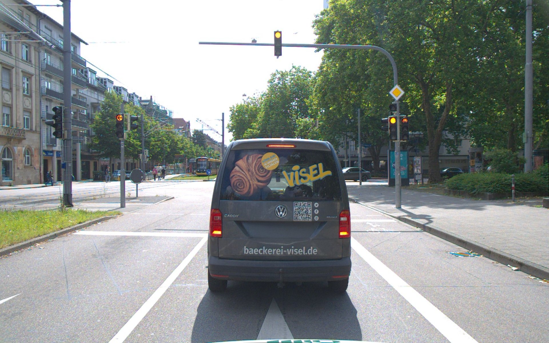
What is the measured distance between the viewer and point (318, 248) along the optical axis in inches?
196

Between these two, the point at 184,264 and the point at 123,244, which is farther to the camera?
the point at 123,244

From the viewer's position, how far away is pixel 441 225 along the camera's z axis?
11.1 metres

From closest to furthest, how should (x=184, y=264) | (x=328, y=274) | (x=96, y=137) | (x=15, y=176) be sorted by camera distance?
(x=328, y=274) < (x=184, y=264) < (x=15, y=176) < (x=96, y=137)

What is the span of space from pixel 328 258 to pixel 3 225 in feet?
25.2

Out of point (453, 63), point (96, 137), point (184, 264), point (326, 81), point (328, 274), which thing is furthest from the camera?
point (96, 137)

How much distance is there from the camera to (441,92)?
128ft

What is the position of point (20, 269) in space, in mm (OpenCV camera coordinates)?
(-3761, 1403, 6716)

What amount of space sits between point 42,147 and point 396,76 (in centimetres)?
4086

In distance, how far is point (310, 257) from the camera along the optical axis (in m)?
4.96

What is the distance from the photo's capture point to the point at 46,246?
8.49 metres

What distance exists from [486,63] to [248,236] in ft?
94.2

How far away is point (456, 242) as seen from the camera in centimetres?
971

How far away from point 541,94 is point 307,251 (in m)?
34.0

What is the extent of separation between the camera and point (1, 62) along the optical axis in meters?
45.2

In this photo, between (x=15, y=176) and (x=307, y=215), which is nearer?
(x=307, y=215)

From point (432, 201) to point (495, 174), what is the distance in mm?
3269

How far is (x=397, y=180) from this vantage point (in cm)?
3088

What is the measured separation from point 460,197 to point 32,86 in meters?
48.2

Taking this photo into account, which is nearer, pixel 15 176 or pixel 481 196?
pixel 481 196

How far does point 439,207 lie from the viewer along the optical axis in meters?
15.9

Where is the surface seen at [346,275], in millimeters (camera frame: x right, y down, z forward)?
(732, 1101, 5012)

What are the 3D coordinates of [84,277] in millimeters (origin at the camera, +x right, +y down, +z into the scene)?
(-2670, 1414, 6324)
